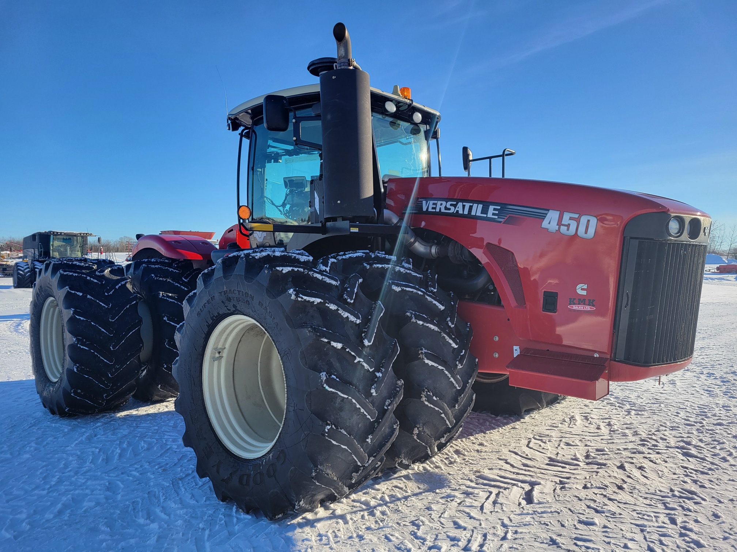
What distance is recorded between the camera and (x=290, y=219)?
3.65 metres

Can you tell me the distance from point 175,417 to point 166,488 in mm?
1398

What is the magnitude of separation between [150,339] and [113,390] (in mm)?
517

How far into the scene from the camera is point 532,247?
2.44 meters

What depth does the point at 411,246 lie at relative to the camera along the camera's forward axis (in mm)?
2938

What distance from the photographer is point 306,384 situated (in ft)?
6.93

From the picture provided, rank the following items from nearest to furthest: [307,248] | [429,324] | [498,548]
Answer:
[498,548] → [429,324] → [307,248]

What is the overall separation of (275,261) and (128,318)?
2300 millimetres

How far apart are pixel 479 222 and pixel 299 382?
4.34 ft

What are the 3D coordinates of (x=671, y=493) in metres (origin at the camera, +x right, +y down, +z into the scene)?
(1.58, 1.14, 2.43)

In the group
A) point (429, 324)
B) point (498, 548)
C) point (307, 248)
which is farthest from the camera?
point (307, 248)

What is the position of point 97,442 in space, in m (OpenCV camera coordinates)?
(-1.96, 1.21, 3.36)

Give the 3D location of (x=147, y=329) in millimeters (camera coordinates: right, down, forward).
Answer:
(-2003, 490, 4215)

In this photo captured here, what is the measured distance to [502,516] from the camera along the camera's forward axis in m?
2.26

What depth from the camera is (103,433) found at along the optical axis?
3.55m

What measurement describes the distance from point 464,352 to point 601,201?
1.04 m

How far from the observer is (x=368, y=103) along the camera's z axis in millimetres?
2527

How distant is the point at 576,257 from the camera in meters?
2.35

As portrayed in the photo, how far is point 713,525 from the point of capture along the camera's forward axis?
7.03ft

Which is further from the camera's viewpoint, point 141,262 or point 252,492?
point 141,262

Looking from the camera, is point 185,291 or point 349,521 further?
point 185,291

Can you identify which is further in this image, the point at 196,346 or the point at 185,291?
the point at 185,291

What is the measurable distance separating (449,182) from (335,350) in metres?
1.32
